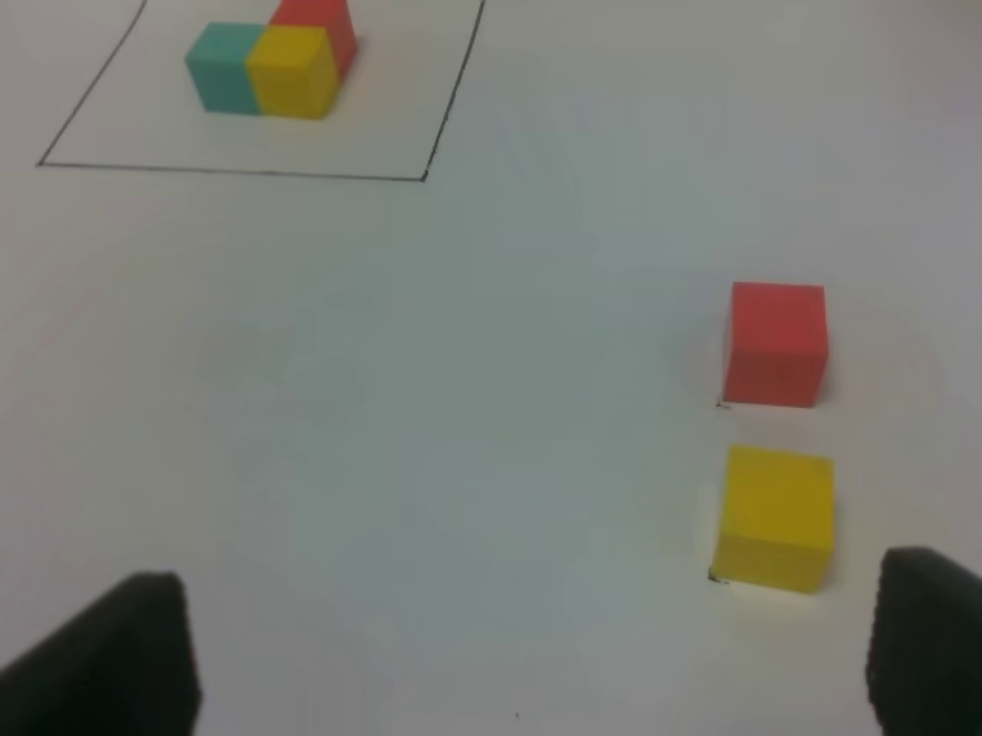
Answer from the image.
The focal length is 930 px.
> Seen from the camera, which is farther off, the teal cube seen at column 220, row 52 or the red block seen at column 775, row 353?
The teal cube.
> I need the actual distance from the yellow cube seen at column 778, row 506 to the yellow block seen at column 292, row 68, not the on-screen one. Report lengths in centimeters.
About 39.1 cm.
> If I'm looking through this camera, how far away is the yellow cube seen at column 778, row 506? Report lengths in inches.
About 14.0 in.
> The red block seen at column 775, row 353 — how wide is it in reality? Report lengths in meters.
About 0.042 m.
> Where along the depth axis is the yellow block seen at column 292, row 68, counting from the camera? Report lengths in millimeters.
About 568 mm.
